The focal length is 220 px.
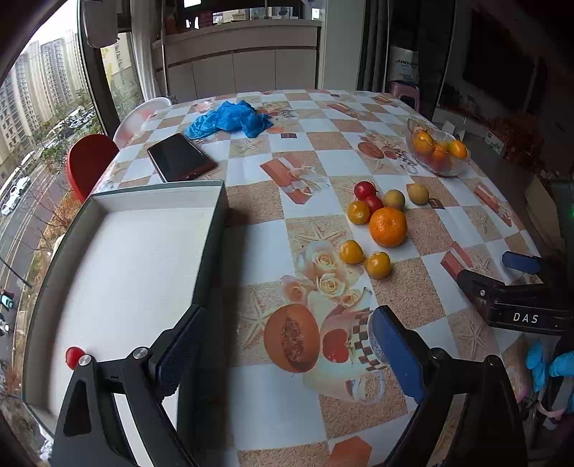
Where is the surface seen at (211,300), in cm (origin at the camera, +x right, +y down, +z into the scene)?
(-6.5, 4.5, 17.1)

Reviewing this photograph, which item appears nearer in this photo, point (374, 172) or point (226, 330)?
point (226, 330)

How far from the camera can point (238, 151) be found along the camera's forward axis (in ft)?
1.002

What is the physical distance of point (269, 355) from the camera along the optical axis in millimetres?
146

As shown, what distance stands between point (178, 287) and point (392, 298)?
0.185 m

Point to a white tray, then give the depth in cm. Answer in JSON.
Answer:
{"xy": [215, 215], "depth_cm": 18.3}

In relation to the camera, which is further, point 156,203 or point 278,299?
point 156,203

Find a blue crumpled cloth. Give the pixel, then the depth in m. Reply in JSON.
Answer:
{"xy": [229, 120], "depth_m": 0.333}

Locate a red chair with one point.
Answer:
(88, 163)

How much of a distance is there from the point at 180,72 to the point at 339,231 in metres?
1.630

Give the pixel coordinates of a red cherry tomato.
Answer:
(75, 356)

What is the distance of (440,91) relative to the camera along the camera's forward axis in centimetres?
143.7

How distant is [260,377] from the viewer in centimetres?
13.7

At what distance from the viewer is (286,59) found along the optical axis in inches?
44.24

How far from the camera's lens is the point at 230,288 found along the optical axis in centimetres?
17.8

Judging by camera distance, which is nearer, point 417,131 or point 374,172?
point 374,172

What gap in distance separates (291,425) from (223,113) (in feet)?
1.475

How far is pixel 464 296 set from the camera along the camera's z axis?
0.554 ft

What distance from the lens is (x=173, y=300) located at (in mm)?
165

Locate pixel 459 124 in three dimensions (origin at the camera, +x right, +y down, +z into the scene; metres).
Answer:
(1.990, -1.423, 1.715)

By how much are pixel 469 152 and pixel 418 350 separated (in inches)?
14.92

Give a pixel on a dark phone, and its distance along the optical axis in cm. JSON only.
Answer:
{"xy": [180, 157], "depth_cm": 28.8}
